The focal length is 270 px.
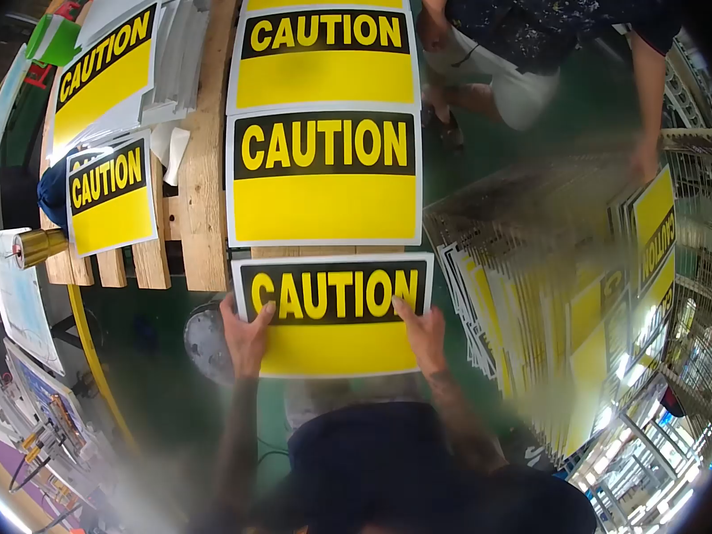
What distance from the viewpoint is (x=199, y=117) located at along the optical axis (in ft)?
1.386

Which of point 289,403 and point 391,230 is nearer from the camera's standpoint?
point 391,230

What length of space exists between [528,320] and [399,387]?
356 mm

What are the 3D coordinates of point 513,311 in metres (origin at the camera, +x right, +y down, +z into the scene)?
(0.422, 0.117, 0.636)

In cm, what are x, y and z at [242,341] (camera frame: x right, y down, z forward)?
(-19.9, 13.1, 44.1)

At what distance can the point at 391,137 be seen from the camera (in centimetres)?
43.8

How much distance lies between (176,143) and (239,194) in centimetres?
20.4

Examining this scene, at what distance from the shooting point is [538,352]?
1.863ft

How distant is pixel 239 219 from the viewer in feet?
1.498

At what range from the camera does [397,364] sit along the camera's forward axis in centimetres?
52.8

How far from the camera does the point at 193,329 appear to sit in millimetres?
696

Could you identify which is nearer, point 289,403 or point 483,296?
point 289,403

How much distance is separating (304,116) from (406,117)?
0.180 m

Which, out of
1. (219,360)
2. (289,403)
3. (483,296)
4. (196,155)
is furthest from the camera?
(483,296)

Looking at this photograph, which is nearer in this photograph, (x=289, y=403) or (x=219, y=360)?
(x=289, y=403)

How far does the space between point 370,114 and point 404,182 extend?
0.443 ft

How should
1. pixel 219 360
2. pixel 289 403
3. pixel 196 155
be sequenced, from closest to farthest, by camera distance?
pixel 196 155 < pixel 289 403 < pixel 219 360

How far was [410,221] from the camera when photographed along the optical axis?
47.4 centimetres

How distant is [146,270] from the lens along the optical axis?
0.494 metres

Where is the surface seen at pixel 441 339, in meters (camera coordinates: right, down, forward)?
(0.154, 0.129, 0.462)

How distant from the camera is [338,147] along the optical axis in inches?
17.21

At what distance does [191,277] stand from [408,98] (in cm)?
56.3

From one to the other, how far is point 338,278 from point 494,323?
0.614m
